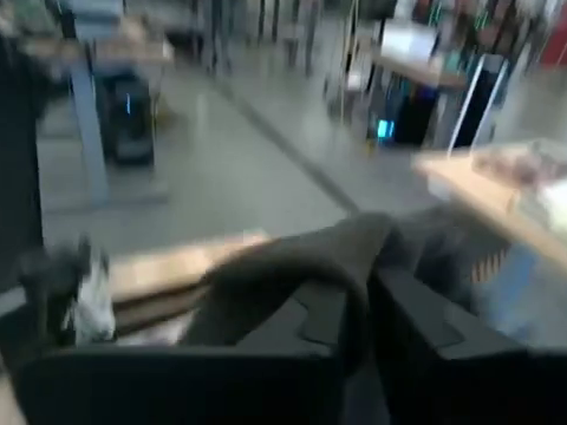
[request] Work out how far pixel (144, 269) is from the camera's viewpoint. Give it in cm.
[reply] 75.5 cm
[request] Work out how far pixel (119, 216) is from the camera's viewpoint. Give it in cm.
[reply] 217.9 cm
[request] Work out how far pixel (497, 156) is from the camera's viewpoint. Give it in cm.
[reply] 133.1 cm
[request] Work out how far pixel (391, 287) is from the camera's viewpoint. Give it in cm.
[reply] 8.1 cm
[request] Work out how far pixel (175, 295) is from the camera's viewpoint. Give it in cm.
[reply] 70.9 cm
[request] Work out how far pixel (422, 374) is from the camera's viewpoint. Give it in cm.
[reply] 6.3 cm
